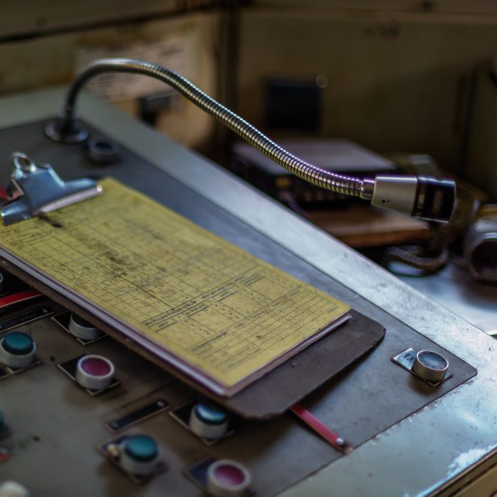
Which is closer to where the photo was taken from, the metal clipboard clip at pixel column 42, row 190 or the point at column 60, row 77?
=> The metal clipboard clip at pixel column 42, row 190.
What distance separates the point at column 219, row 180 from the camera, in inches?
=> About 48in.
Work out whether the point at column 487, row 170 or the yellow paper form at pixel column 169, row 279 is the more distant one.
=> The point at column 487, row 170.
Distance, the yellow paper form at pixel column 169, row 279 to the metal clipboard clip at pixel column 42, row 190, in inches?
=> About 6in.
How far does the point at column 20, row 420 lie from the point of view of this shot, in inches?
=> About 36in.
Between the point at column 487, row 170 and the point at column 219, row 180, how far is it, in inches?
=> About 13in.
